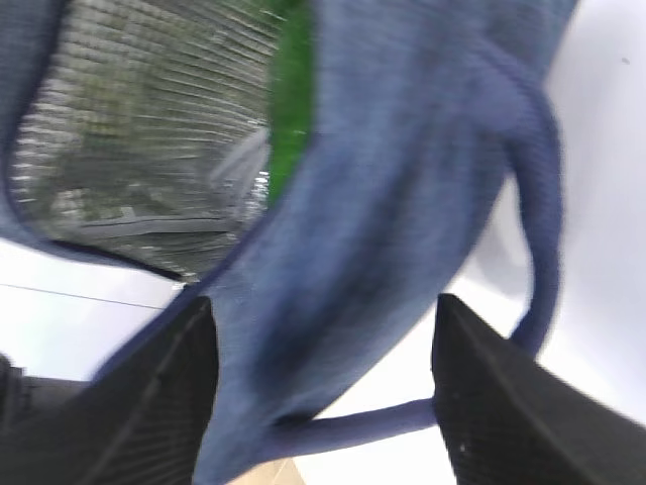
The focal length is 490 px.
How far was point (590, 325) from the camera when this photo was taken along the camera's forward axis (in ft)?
0.658

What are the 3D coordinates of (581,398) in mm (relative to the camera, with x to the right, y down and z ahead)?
(39, 26, 75)

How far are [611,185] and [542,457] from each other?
176 mm

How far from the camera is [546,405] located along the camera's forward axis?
74 mm

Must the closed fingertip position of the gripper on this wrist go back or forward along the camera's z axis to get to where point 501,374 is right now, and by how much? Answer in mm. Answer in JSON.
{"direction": "back", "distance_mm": 38}

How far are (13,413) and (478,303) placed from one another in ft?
1.064

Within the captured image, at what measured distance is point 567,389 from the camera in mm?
78

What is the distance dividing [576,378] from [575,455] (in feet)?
0.523

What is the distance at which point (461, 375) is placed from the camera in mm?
95

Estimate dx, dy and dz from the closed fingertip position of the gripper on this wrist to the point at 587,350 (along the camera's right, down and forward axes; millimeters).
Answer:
(106, 24, 78)

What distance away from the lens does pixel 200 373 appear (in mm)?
104

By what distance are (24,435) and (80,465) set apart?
1.4cm

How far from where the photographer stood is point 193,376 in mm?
100

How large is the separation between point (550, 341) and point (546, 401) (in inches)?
5.98

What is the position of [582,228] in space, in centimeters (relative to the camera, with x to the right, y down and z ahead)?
(10.9, 0.2, 21.2)

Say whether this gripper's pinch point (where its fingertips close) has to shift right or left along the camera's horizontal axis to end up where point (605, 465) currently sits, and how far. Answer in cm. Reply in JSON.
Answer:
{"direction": "right", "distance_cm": 3.4}

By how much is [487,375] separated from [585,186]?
16.1 cm

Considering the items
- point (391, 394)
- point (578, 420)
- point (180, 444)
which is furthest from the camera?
point (391, 394)

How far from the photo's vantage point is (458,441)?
9.9 centimetres

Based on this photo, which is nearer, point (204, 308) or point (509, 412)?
point (509, 412)

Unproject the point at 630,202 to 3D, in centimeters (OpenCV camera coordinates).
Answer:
(12.2, -0.9, 20.0)

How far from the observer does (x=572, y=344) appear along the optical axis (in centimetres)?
20.4

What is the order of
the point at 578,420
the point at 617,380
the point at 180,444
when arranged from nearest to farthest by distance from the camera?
the point at 578,420, the point at 180,444, the point at 617,380

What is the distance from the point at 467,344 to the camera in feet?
0.308

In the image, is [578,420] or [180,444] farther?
[180,444]

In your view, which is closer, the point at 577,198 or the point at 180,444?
the point at 180,444

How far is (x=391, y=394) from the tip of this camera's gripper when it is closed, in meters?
0.171
